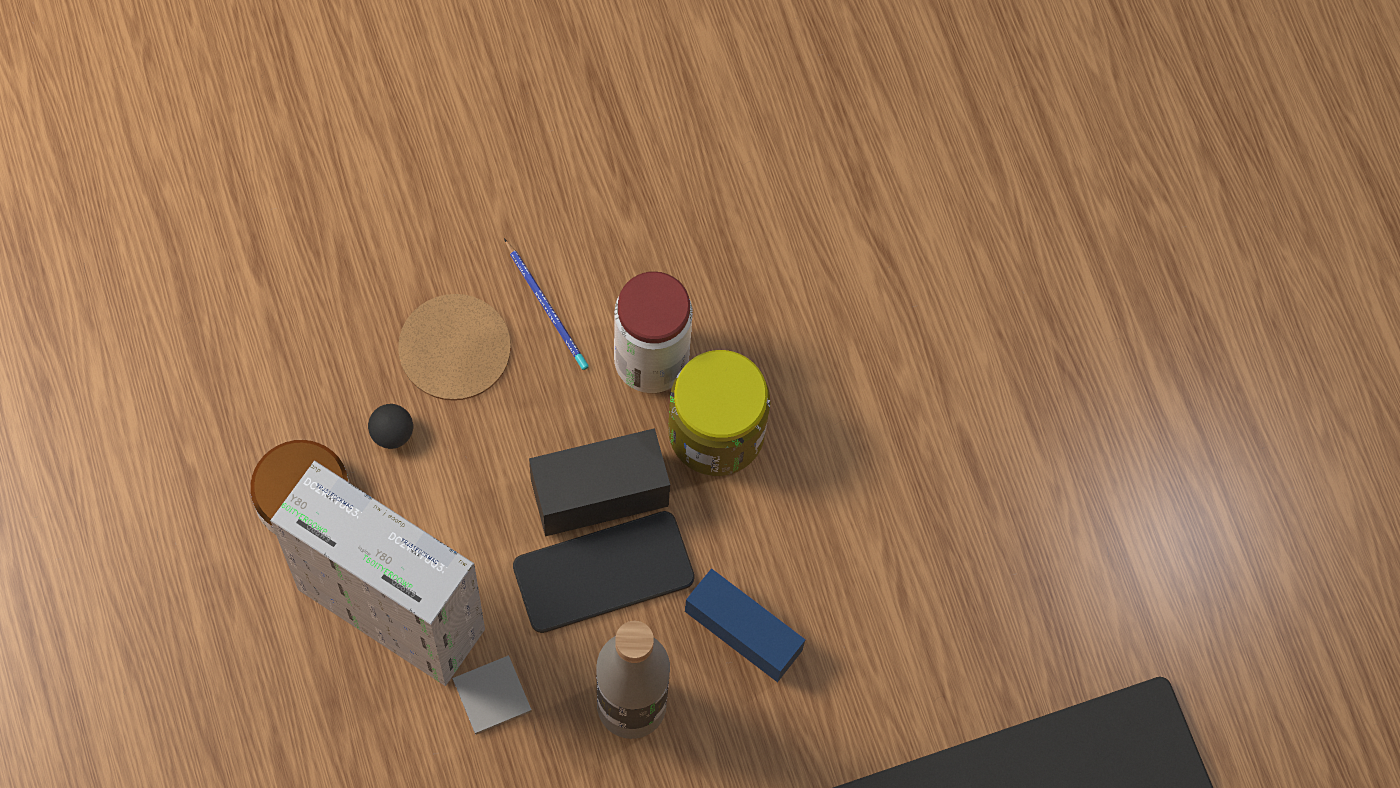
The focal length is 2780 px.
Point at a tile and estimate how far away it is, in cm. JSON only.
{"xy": [492, 695], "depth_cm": 238.6}
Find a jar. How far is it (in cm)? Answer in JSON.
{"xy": [652, 331], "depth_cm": 235.8}
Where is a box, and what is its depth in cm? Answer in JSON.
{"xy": [380, 572], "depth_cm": 220.4}
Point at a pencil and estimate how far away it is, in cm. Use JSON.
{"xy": [547, 307], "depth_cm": 250.5}
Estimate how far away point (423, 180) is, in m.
2.55
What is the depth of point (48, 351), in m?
2.48
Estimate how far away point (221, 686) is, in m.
2.39
